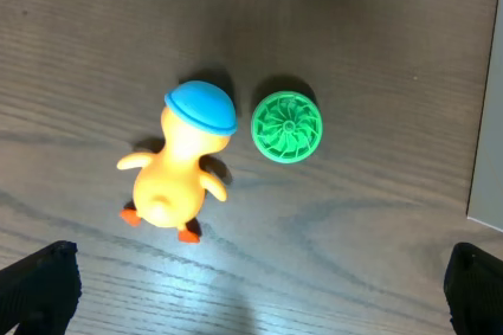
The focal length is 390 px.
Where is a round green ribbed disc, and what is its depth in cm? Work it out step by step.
Pixel: (287, 127)
Edge pixels: (287, 91), (287, 163)
Size in the image = 163 - 91 = 72 px
Physical size ≈ 5.2 cm
Distance from the camera = focal length * physical size / size in the image = 390 * 5.2 / 72 = 28.2 cm
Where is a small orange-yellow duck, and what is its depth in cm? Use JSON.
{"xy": [174, 176], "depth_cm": 26.0}
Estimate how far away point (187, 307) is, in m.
0.298
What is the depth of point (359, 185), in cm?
30.3
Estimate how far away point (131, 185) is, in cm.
29.6
